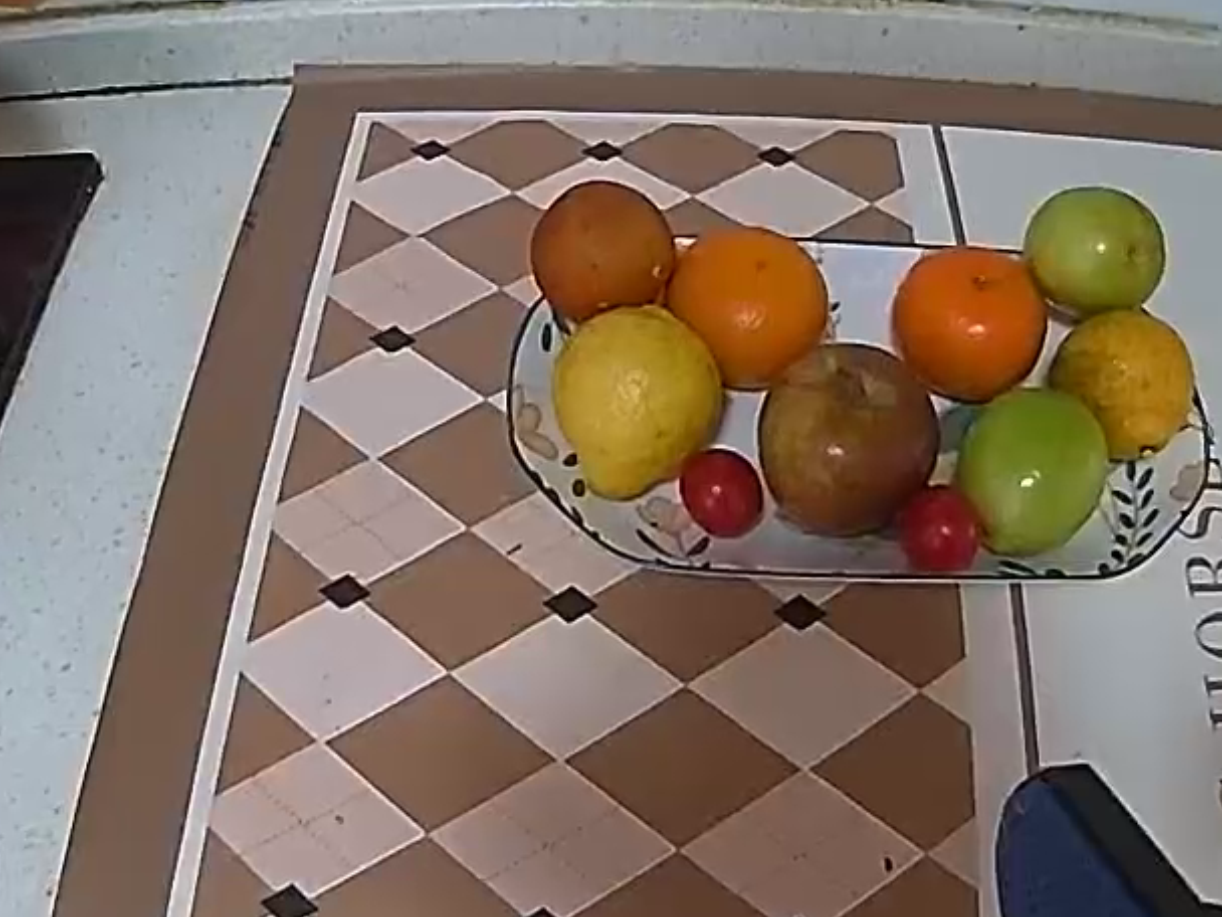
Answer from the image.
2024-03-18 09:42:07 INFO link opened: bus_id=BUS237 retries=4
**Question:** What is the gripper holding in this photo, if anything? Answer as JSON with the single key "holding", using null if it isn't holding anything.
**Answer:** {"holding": null}

**Question:** the reddish apple at x=851, y=443, width
**Answer:** 6.0 cm

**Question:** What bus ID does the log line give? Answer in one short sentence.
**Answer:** The bus ID is BUS237.

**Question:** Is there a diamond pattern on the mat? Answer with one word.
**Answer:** Yes

**Question:** Quick check: width of the yellow lemon at x=634, y=403?
**Answer:** 6.0 cm

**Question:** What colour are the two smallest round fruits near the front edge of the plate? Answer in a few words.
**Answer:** Bright pinkish red

